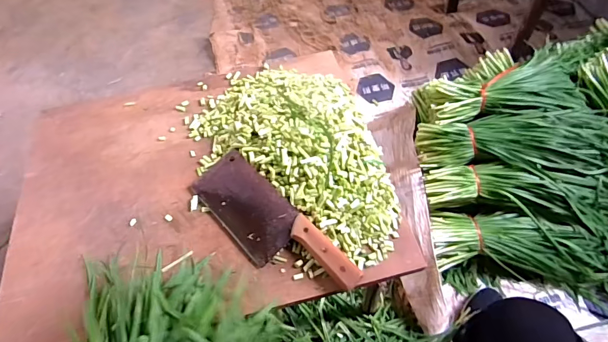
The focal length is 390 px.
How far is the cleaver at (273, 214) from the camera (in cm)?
56.2
